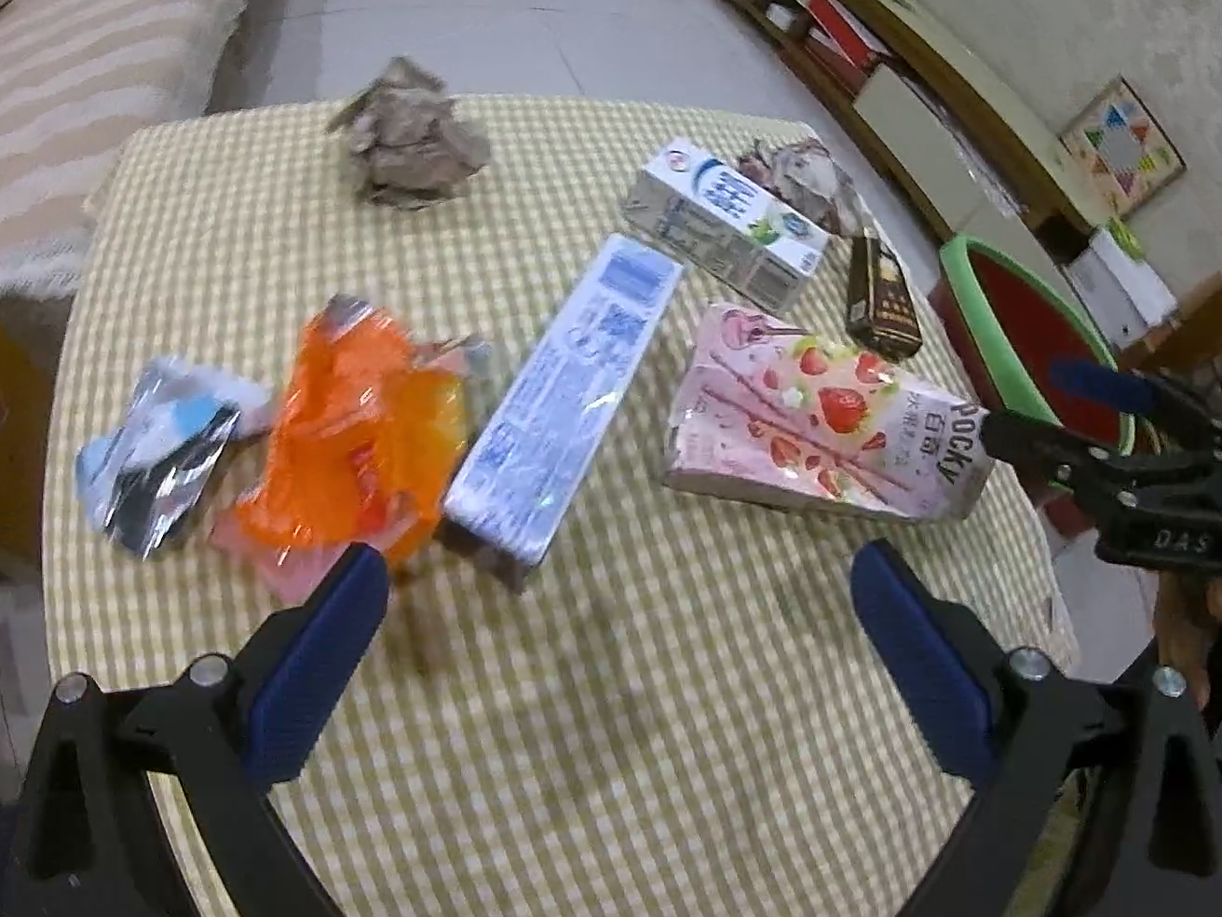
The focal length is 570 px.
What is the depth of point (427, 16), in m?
1.18
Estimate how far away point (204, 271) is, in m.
0.22
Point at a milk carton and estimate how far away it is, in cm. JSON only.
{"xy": [729, 225], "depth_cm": 29.0}
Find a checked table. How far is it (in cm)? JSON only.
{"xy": [645, 732], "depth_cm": 18.9}
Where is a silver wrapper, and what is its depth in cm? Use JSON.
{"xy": [151, 462], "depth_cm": 14.2}
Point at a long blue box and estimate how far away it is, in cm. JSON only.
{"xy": [566, 397], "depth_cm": 19.7}
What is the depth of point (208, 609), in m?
0.16
